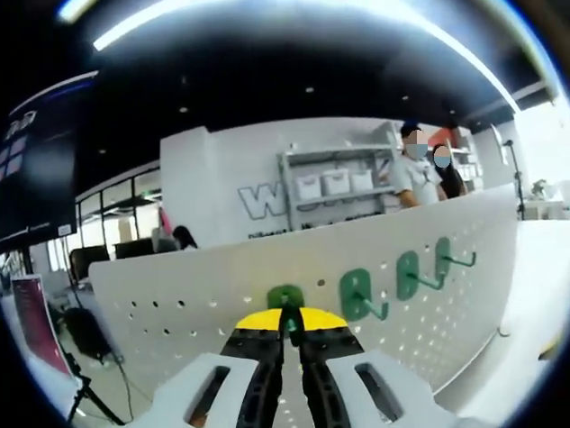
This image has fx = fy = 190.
Question: the spot at pixel (227,334) further from lens than the spot at pixel (420,104)
Answer in JSON.
Answer: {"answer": false}

Question: Looking at this photo, is the spot at pixel (188,201) or the white perforated mounting plate located at (212,295) farther from where the picture was taken? Answer in JSON.
Answer: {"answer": "spot at pixel (188,201)"}

Question: Of the spot at pixel (159,202) and the green hook located at (286,298), which sits deeper in the scene? Answer in JSON.
Answer: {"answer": "spot at pixel (159,202)"}

Question: How far is the spot at pixel (237,303) from me, looking through this camera (m)? Answer in JSON.
Answer: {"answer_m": 0.12}

Question: From the white perforated mounting plate located at (212,295), how far is the green hook located at (286,298) (m)? Answer in JSON.
Answer: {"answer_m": 0.05}

Question: How distant is the spot at pixel (159,202) from the spot at pixel (188,201) (m)? Answer in JSON.
Answer: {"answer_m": 0.94}

Question: Give me the range from the camera to the spot at pixel (353,198). Measure in m. Answer in JSON.
Answer: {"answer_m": 2.50}

